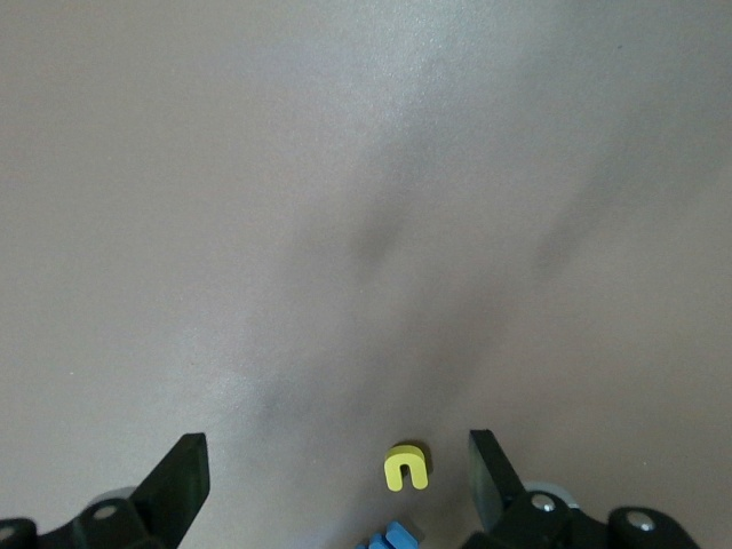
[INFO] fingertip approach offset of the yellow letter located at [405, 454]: 8cm.
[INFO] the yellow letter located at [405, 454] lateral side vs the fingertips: Right.
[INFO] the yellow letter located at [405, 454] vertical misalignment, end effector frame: Down: 5cm.
